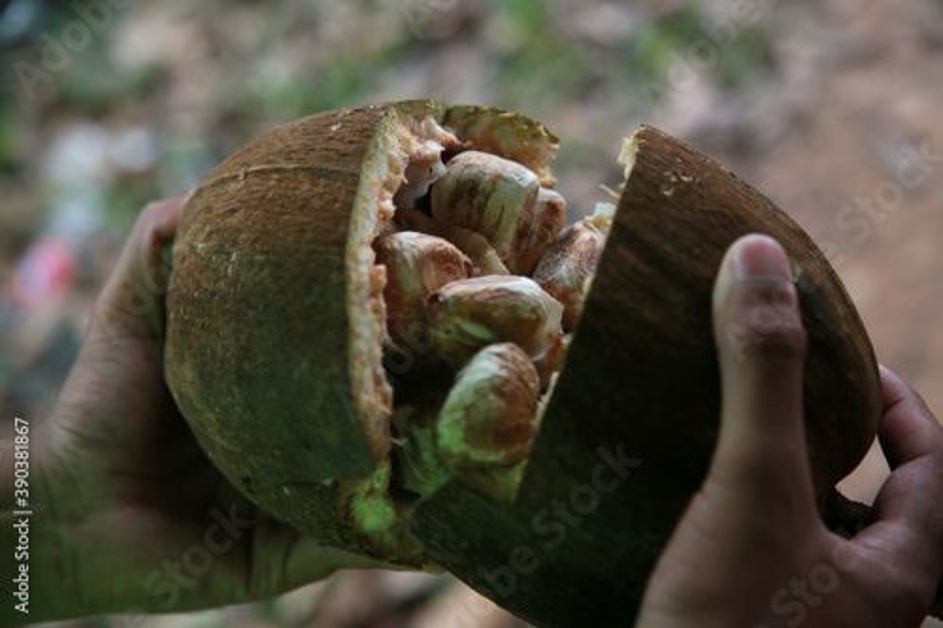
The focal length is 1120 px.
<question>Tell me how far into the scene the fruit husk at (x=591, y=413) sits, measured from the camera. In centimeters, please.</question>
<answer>It's roughly 26.5 centimeters from the lens.</answer>
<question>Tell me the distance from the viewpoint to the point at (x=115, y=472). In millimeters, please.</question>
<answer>Approximately 364 millimeters.</answer>
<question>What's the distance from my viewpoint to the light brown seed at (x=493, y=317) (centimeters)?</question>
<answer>I'd say 28.3 centimeters.</answer>
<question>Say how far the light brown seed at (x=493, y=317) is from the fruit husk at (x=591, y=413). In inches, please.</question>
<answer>That's roughly 1.5 inches.</answer>
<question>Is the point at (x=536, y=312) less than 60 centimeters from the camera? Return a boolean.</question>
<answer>True</answer>
